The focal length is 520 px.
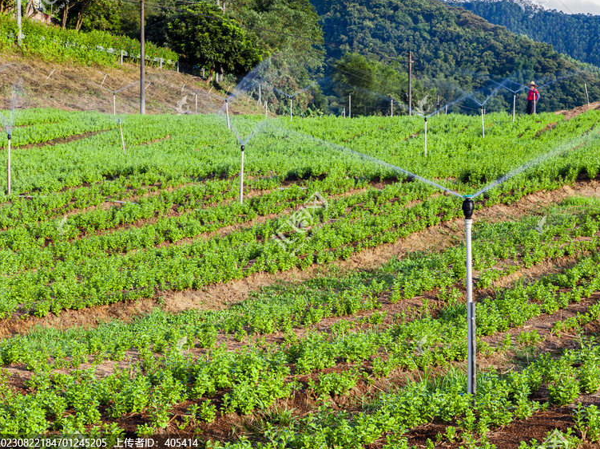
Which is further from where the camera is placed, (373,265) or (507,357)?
(373,265)

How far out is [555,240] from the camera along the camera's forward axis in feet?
40.8

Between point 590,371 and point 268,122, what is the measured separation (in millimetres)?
27715

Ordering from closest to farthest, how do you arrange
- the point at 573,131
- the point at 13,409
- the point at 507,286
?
1. the point at 13,409
2. the point at 507,286
3. the point at 573,131

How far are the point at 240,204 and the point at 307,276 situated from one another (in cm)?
485

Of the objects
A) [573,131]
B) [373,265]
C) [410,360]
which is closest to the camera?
[410,360]

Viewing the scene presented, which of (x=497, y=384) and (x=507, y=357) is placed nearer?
(x=497, y=384)

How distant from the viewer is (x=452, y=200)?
1601cm

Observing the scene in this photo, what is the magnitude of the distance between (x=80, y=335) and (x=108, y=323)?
2.21 feet

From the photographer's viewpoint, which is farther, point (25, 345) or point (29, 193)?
point (29, 193)

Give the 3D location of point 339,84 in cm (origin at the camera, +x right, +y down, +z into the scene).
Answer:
(548, -1917, 7114)

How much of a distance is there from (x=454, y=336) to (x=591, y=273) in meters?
4.34

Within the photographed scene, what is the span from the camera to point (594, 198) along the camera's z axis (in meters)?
16.5

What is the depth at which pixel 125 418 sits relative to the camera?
5777 mm

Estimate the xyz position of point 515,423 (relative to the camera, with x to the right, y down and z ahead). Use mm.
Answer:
(2298, 2119, 5517)

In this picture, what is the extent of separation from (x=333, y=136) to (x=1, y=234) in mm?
17398

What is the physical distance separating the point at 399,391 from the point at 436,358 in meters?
1.05

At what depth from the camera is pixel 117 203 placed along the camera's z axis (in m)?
16.8

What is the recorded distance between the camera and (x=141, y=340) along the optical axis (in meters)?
7.77

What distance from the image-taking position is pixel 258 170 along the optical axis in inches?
790

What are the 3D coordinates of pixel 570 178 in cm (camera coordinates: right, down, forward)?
(925, -158, 1767)

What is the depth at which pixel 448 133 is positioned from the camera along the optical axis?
88.3 feet

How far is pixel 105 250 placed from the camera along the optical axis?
13.1 meters
